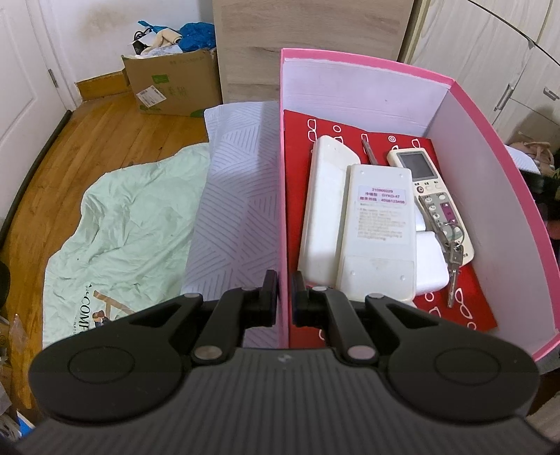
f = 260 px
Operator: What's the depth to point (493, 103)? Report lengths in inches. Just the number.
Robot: 21.6
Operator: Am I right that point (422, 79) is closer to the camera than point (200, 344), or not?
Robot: no
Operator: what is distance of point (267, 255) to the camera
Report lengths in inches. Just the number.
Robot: 8.8
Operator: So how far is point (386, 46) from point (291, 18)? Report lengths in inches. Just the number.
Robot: 9.5
